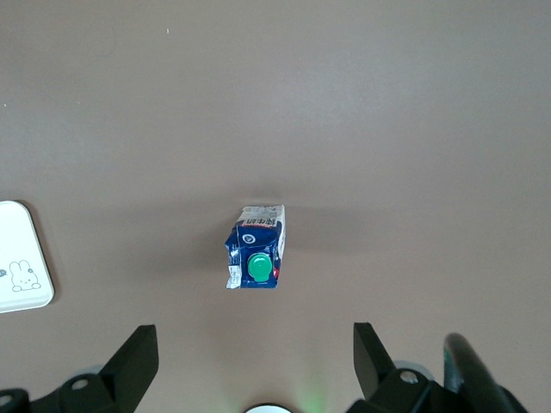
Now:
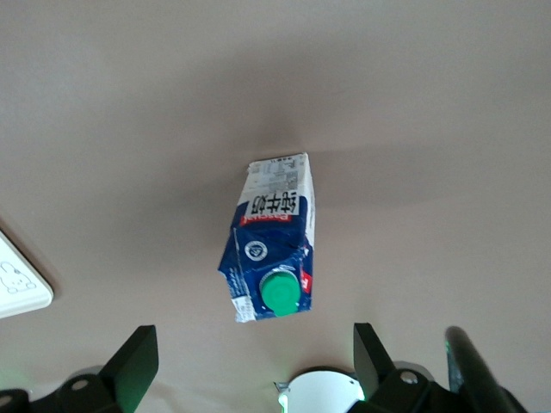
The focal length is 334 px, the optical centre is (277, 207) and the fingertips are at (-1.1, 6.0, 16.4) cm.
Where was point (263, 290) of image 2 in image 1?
[249, 263]
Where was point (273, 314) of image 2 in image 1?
[252, 281]
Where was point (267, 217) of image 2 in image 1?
[257, 225]
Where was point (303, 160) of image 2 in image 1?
[281, 208]
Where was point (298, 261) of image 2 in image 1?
[273, 250]
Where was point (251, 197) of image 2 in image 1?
[246, 219]
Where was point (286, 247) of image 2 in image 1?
[267, 239]
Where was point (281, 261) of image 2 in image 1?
[263, 245]
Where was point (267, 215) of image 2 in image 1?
[257, 224]
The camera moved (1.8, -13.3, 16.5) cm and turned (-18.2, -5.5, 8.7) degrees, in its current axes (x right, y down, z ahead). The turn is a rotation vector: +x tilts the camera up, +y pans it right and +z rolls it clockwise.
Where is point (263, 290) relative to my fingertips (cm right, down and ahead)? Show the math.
Match in image 1: (249, 263)
Lens distortion: small
With the camera's turn undone = (249, 263) rotated by (18.2, 5.5, -8.7) degrees = (282, 157)
Parallax in y = 157 − 290 = -133 px
Pixels from centre = 157 − 207 = -50 px
Depth = (focal length × move down − pixels from centre × move ahead) ÷ parallax = (334 × (-13.3) − (-50) × 16.5) ÷ (-133) = (-4442.2 − (-825)) ÷ (-133) = -3617.2 ÷ (-133) = 27.2 cm
Right of the camera = (x − centre x) × depth ÷ focal length = (263 − 277) × 27.2 ÷ 334 = -1.1 cm
Down from the camera = (y − centre y) × depth ÷ focal length = (290 − 207) × 27.2 ÷ 334 = 6.8 cm
Offset = (right, down, depth) − fingertips = (-1.1, 6.8, 27.2) − (-1.1, 6.0, 16.4) = (0.0, 0.8, 10.8) cm
If I closed now, would that point be between the fingertips? no
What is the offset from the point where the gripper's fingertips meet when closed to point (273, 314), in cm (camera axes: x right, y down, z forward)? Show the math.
Match in image 1: (252, 281)
Lens distortion: small
With the camera's turn undone = (252, 281) rotated by (18.2, 5.5, -8.7) degrees = (288, 174)
Parallax in y = 174 − 314 = -140 px
Pixels from centre = 174 − 207 = -33 px
Depth = (focal length × move down − pixels from centre × move ahead) ÷ parallax = (334 × (-13.3) − (-33) × 16.5) ÷ (-140) = (-4442.2 − (-544.5)) ÷ (-140) = -3897.7 ÷ (-140) = 27.8 cm
Right of the camera = (x − centre x) × depth ÷ focal length = (273 − 277) × 27.8 ÷ 334 = -0.3 cm
Down from the camera = (y − centre y) × depth ÷ focal length = (314 − 207) × 27.8 ÷ 334 = 8.9 cm
Offset = (right, down, depth) − fingertips = (-0.3, 8.9, 27.8) − (-1.1, 6.0, 16.4) = (0.8, 2.9, 11.4) cm
If I closed now, would that point be between the fingertips? no
